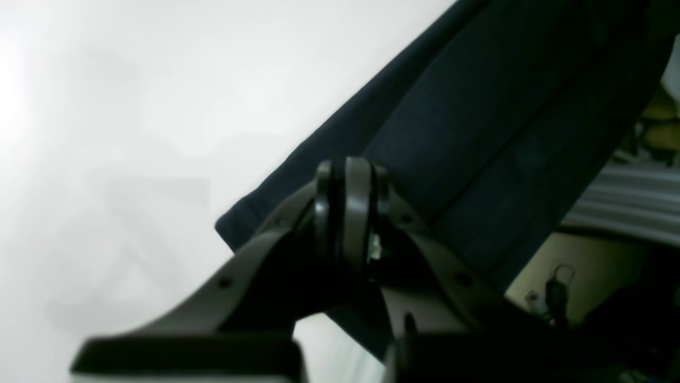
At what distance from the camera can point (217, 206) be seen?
0.650 ft

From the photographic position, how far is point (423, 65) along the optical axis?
0.201m

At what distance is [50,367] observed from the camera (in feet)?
0.598

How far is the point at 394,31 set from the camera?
0.692 feet

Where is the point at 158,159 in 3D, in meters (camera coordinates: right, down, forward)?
(-0.118, -0.022, 0.180)

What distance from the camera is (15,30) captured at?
0.143 m

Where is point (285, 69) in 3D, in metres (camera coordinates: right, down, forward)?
(-0.041, -0.084, 0.194)

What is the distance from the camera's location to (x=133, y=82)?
0.546ft

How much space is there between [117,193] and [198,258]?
0.064m

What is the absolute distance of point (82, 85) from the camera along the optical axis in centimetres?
15.8

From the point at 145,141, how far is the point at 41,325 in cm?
13.3

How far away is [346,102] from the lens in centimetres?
20.1

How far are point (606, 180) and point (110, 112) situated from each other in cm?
47.6

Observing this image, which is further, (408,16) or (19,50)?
(408,16)

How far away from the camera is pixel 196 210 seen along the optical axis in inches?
7.65

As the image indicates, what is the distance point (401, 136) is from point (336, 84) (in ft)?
0.196

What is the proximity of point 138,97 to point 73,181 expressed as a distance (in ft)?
0.205

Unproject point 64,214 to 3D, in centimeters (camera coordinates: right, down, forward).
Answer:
(-16.8, 1.2, 16.9)

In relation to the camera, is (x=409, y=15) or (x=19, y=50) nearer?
(x=19, y=50)

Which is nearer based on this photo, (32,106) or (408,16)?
(32,106)

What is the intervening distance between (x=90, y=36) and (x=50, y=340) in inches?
7.37
